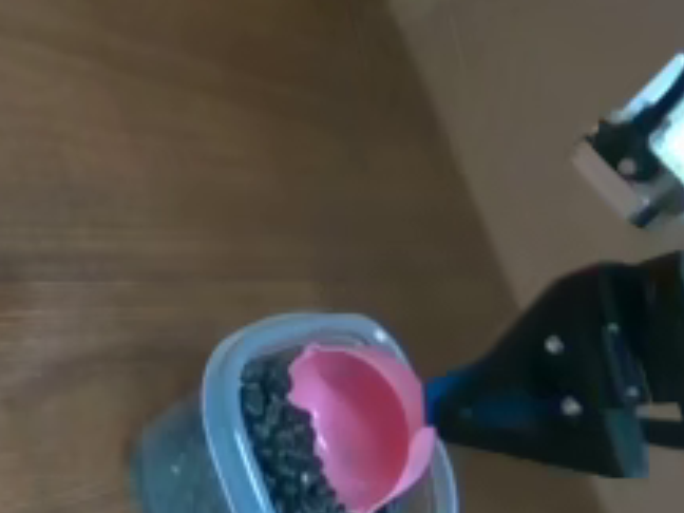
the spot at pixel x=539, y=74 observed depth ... 87 centimeters
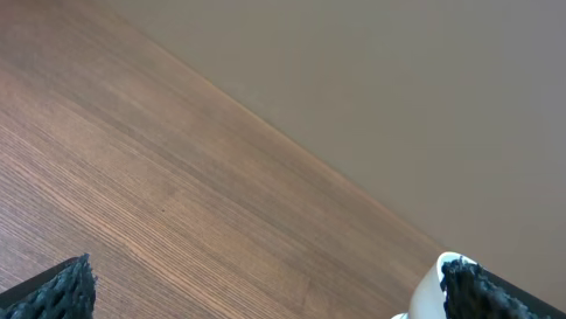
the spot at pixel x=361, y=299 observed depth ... 41 centimeters
